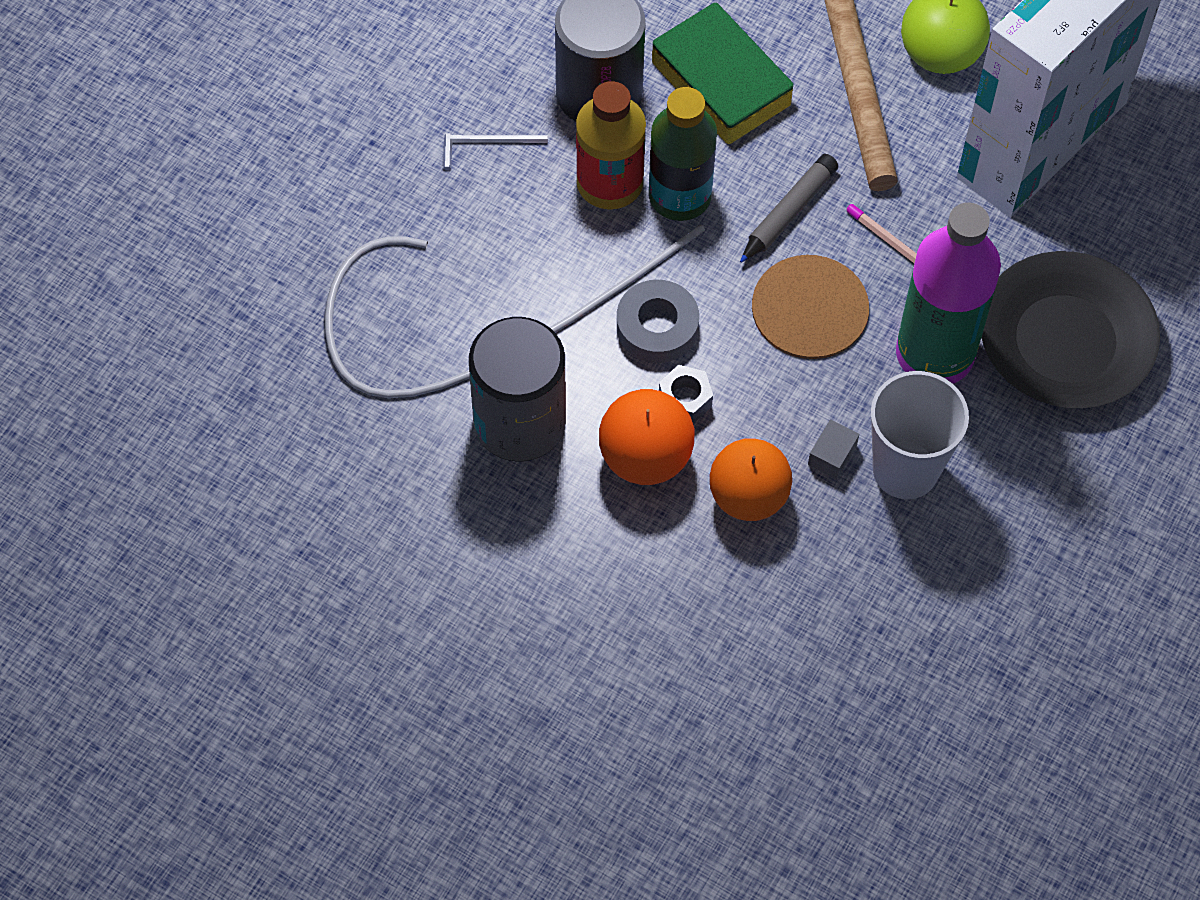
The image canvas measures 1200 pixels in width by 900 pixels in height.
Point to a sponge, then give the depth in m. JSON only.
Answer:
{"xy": [723, 71], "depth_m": 2.173}

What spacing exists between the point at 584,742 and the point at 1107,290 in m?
0.576

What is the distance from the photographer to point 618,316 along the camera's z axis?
81.87 inches

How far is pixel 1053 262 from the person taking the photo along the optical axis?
6.911 feet

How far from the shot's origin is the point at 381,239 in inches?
83.66

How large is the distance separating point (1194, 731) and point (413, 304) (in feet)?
2.315

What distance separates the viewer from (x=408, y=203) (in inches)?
84.58

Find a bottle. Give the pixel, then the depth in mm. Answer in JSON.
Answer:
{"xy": [682, 157], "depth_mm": 2058}

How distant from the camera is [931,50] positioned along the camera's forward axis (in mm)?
2163

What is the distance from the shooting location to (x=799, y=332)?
6.861 feet

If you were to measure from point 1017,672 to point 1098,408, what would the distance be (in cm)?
24.2

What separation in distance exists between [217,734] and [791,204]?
641 millimetres

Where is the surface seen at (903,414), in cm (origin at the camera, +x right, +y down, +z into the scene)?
(23.8, -2.8, 201.5)

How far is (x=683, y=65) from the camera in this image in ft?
7.137

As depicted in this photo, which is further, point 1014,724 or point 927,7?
point 927,7

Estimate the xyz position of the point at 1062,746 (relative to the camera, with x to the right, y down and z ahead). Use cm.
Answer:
(34.8, 22.3, 193.8)

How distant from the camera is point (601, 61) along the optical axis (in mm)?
2091

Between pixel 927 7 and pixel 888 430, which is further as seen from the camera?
pixel 927 7
